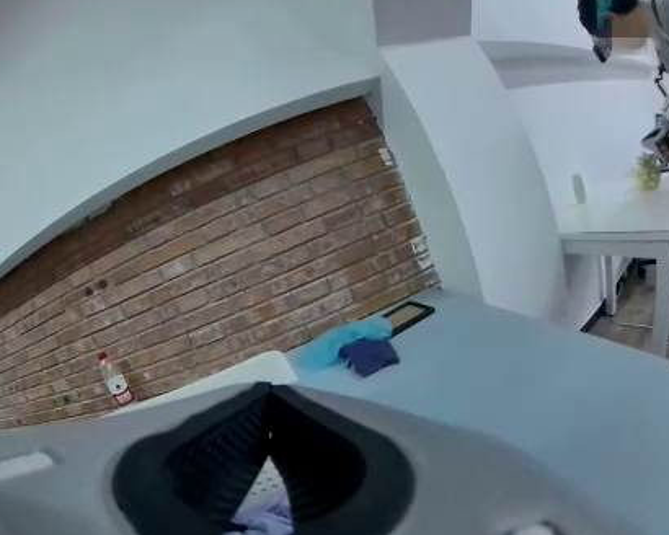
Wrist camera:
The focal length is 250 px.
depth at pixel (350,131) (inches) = 30
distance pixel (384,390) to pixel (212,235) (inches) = 24
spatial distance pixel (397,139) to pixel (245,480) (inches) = 34
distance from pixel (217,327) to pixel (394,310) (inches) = 21
